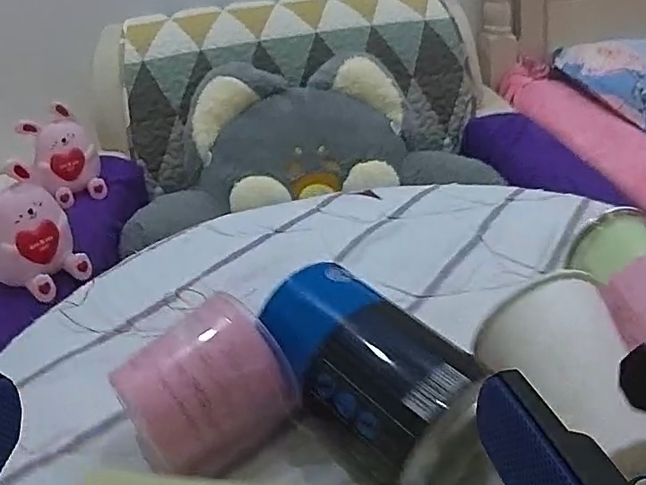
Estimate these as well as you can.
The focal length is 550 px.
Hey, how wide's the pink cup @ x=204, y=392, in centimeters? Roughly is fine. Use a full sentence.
The pink cup @ x=204, y=392 has a width of 7cm.

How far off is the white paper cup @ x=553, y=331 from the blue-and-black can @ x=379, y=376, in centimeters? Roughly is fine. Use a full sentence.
distance from the blue-and-black can @ x=379, y=376 to the white paper cup @ x=553, y=331 is roughly 8cm

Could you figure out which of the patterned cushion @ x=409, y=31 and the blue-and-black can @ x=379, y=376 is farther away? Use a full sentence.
In this photo, of the patterned cushion @ x=409, y=31 and the blue-and-black can @ x=379, y=376, the more distant one is the patterned cushion.

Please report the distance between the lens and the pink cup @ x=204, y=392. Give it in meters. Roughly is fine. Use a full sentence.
The z-distance from the camera to the pink cup @ x=204, y=392 is 0.23m.

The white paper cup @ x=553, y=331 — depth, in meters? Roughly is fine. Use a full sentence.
The white paper cup @ x=553, y=331 is at a depth of 0.20m.

